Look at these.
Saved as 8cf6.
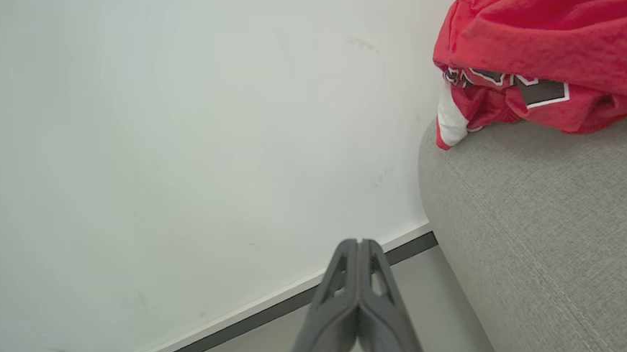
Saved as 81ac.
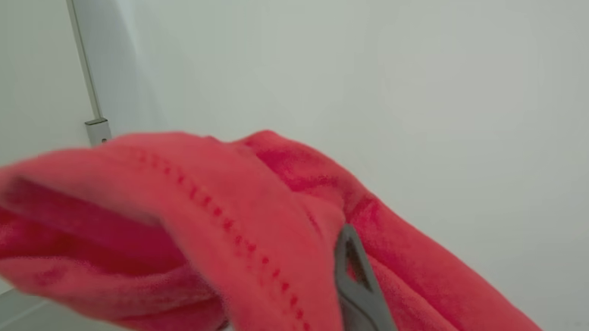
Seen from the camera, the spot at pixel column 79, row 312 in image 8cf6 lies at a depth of 774 mm.
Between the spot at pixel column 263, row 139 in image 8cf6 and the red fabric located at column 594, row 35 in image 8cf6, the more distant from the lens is the spot at pixel column 263, row 139 in image 8cf6.
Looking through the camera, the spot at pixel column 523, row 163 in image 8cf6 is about 275 mm away.
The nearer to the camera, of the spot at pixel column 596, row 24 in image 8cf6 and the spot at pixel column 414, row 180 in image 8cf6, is the spot at pixel column 596, row 24 in image 8cf6.
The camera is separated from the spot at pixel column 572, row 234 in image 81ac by 442 mm.
